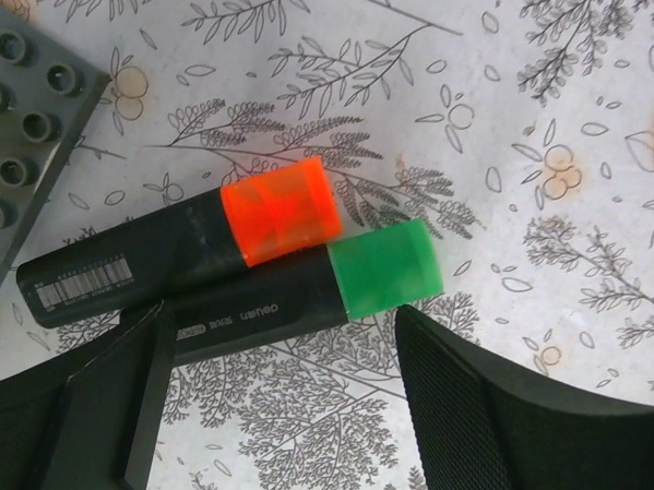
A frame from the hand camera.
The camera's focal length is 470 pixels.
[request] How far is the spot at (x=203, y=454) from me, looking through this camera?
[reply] about 6.9in
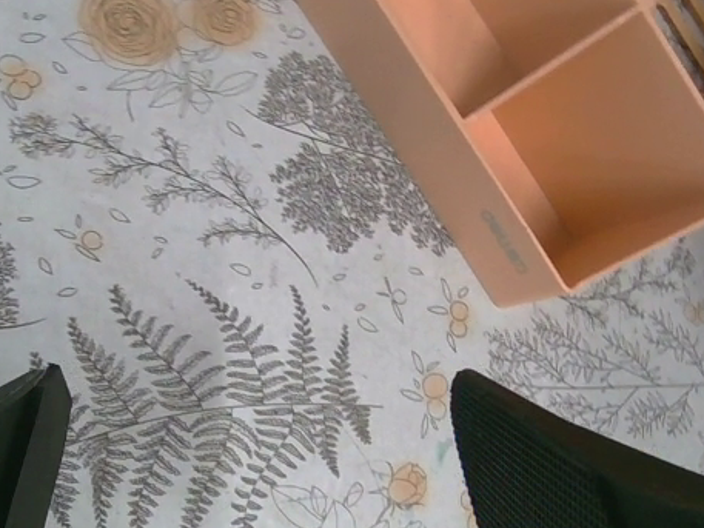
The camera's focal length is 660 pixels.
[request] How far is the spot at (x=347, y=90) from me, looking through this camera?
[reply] about 11.9in
